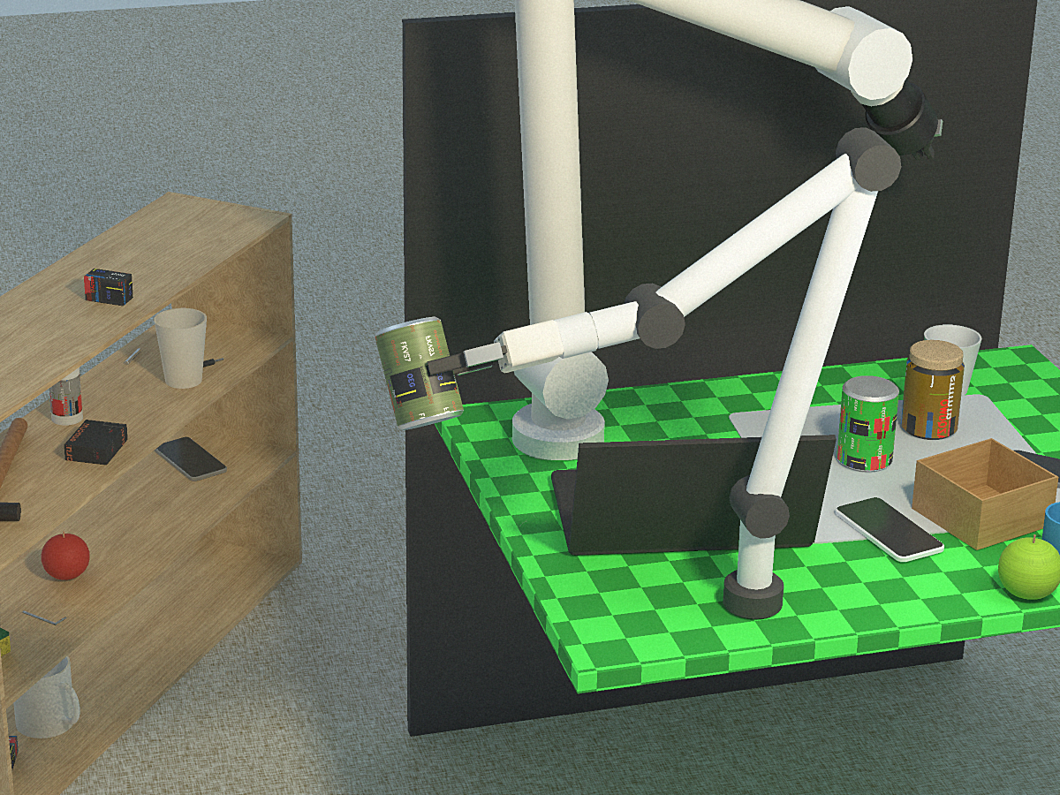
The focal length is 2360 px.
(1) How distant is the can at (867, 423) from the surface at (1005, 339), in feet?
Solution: approx 6.7 feet
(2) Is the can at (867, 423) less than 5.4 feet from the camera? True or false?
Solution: false
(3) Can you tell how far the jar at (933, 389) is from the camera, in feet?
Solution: The jar at (933, 389) sits about 10.4 feet away.
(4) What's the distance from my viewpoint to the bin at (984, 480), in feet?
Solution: The camera is 10.1 feet from the bin at (984, 480).
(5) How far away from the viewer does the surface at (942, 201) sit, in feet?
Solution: 11.5 feet.
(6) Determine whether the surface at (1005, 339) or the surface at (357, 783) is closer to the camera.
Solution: Going with the surface at (357, 783).
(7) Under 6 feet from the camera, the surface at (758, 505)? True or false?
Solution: false
